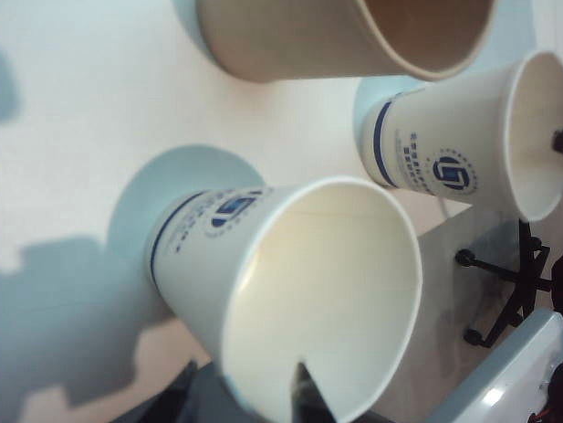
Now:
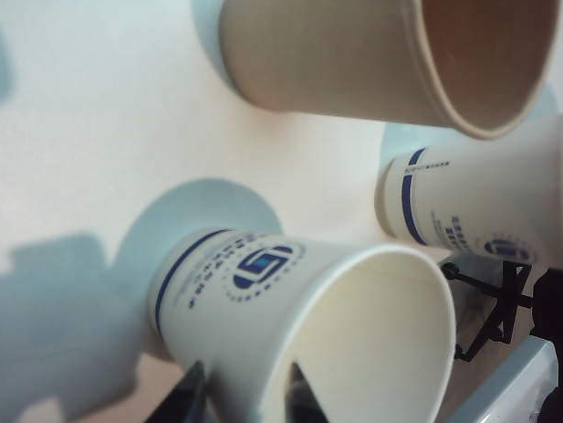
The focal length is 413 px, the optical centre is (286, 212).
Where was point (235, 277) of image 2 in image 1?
[213, 219]
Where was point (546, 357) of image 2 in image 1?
[554, 328]
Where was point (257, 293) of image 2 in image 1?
[229, 228]
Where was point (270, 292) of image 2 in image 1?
[239, 226]
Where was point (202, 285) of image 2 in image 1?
[186, 232]
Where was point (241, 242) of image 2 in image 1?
[222, 195]
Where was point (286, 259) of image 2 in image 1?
[254, 198]
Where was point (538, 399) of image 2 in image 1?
[548, 370]
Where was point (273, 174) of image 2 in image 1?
[257, 141]
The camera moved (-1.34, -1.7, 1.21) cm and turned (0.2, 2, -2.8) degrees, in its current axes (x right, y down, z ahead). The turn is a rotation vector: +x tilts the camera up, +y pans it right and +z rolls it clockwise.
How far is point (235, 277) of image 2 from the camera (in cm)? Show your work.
Match in image 1: (213, 219)
Lens distortion: small
With the camera's turn undone = (213, 219) rotated by (-0.2, -2, 2.8) degrees = (198, 217)
Disparity in y = 217 − 277 = -60 px
Pixels from centre = 217 − 212 = 5 px
Depth = (focal length × move down − pixels from centre × move ahead) / disparity = (413 × (-1.7) − 5 × 1.21) / (-60) = (-702.1 − 6.05) / (-60) = -708.15 / (-60) = 11.8 cm
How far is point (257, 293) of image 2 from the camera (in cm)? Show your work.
Match in image 1: (229, 228)
Lens distortion: small
With the camera's turn undone = (229, 228) rotated by (-0.2, -2, 2.8) degrees = (213, 226)
Disparity in y = 226 − 293 = -67 px
Pixels from centre = 226 − 212 = 14 px
Depth = (focal length × move down − pixels from centre × move ahead) / disparity = (413 × (-1.7) − 14 × 1.21) / (-67) = (-702.1 − 16.94) / (-67) = -719.04 / (-67) = 10.7 cm
